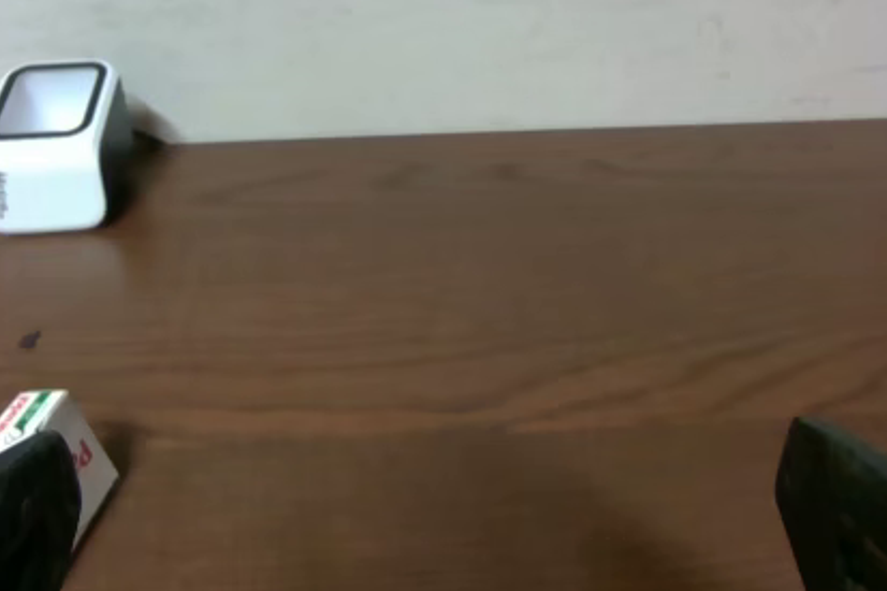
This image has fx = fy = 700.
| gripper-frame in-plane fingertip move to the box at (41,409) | 14.3 cm left; 10.0 cm down |
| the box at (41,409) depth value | 26.4 cm |
